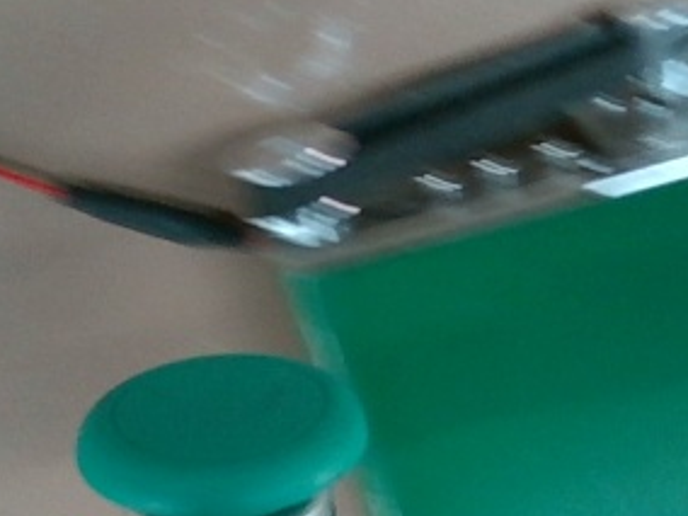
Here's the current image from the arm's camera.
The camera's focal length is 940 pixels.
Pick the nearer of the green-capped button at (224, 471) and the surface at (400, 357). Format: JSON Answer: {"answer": "green-capped button at (224, 471)"}
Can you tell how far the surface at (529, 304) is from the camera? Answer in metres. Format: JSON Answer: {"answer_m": 0.238}
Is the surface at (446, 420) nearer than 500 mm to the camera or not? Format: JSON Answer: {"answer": true}
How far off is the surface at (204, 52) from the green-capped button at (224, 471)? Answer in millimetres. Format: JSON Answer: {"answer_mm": 178}
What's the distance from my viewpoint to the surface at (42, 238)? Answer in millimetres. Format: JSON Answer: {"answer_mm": 296}
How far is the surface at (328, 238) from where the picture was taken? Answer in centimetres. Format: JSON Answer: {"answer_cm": 23.2}
